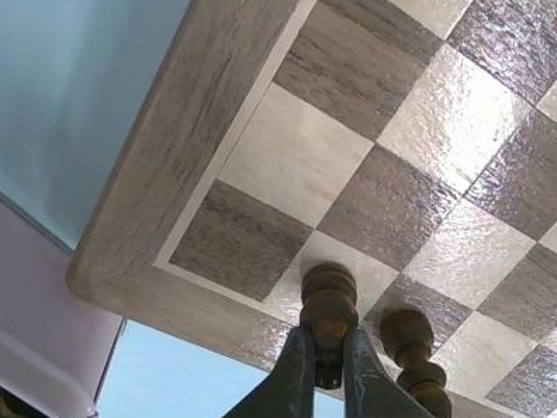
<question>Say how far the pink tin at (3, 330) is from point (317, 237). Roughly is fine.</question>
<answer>~8 cm</answer>
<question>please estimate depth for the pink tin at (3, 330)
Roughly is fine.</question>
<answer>~14 cm</answer>
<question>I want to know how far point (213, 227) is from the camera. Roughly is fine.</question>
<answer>~15 cm</answer>
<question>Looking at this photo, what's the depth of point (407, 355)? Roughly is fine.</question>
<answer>~16 cm</answer>
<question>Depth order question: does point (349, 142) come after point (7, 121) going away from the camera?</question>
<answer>no</answer>
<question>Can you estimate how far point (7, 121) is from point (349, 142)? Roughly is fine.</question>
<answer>~10 cm</answer>
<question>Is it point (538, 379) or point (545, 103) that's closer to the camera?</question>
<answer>point (545, 103)</answer>
